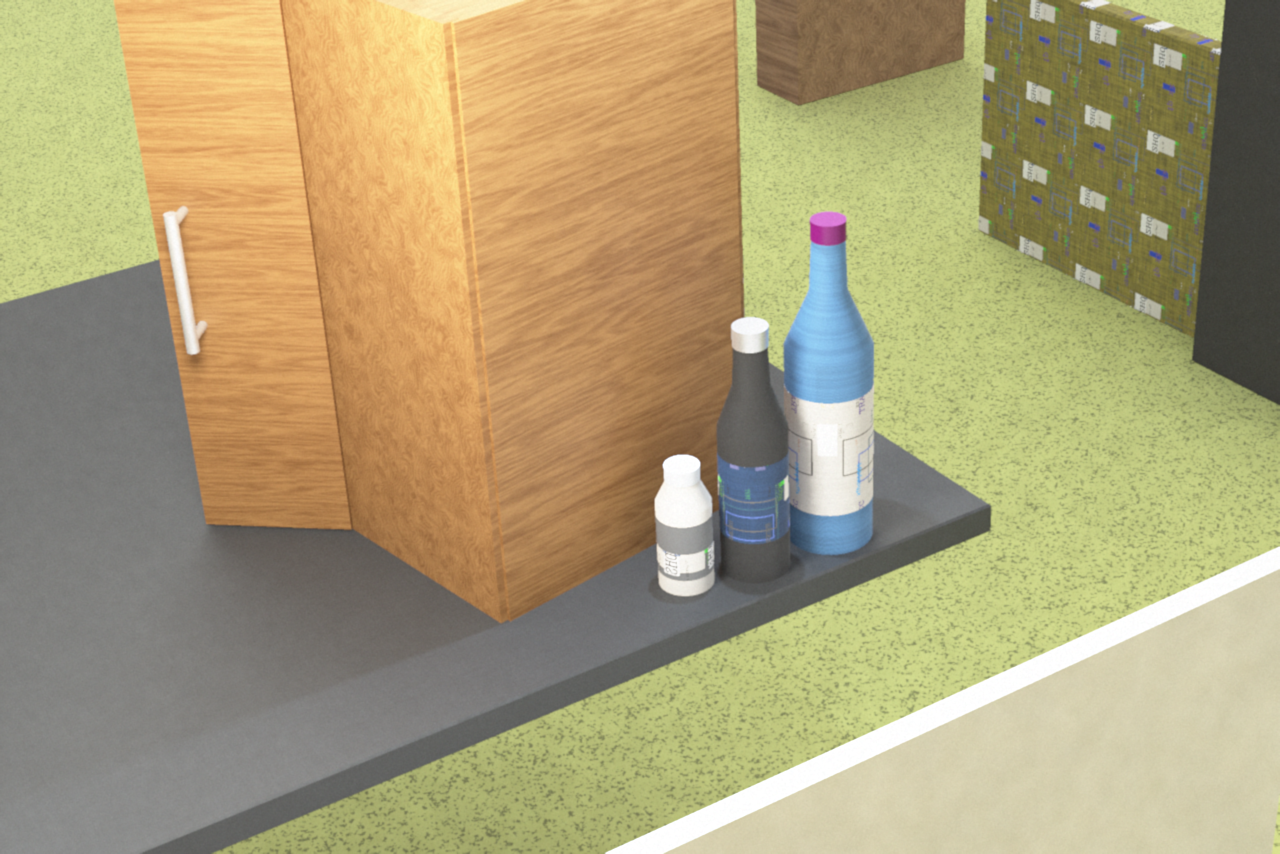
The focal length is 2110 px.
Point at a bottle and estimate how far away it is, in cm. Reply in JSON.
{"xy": [684, 529], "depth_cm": 175.3}
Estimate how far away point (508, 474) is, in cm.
170.4
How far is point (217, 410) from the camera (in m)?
1.855
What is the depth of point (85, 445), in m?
2.062
